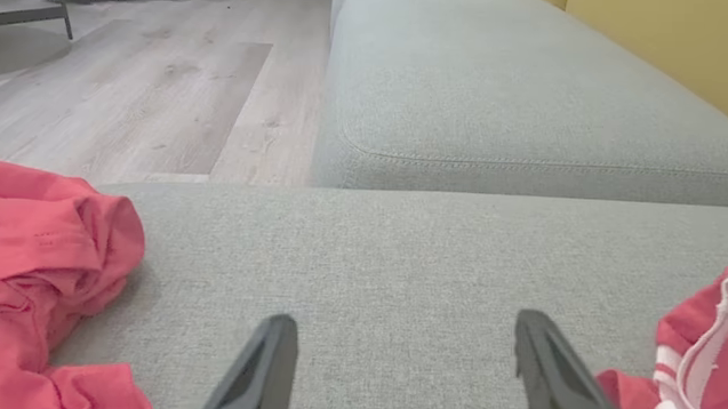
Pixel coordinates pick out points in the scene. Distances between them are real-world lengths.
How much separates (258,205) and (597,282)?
241 mm

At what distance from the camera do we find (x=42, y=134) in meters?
1.470

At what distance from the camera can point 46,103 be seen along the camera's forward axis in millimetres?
1661

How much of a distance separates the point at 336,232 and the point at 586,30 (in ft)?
3.089

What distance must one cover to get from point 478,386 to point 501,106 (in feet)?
1.589

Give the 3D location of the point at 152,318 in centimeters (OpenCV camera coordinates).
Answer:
(-10.9, 5.9, 29.1)

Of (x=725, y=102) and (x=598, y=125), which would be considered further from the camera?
(x=725, y=102)

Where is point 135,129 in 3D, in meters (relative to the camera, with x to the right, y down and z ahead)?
(-0.587, -0.189, 1.517)

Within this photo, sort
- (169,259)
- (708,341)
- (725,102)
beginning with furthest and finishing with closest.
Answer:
(725,102), (169,259), (708,341)

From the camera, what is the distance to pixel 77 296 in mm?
266

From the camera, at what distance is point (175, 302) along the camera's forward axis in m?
0.304

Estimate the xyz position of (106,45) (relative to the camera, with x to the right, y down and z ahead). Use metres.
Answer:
(-0.965, -0.594, 2.252)

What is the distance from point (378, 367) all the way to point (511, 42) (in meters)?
0.787

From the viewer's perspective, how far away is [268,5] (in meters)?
3.121

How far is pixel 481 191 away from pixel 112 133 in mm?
1184

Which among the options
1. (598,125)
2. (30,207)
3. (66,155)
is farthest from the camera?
(66,155)

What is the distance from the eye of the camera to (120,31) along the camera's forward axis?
2462 mm

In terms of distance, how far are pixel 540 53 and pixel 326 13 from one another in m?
2.278

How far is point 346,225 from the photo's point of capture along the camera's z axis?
0.385 metres

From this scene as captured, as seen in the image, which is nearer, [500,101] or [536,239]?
[536,239]

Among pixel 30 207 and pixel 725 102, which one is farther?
pixel 725 102

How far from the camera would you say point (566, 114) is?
665 mm

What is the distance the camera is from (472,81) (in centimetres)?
73.3
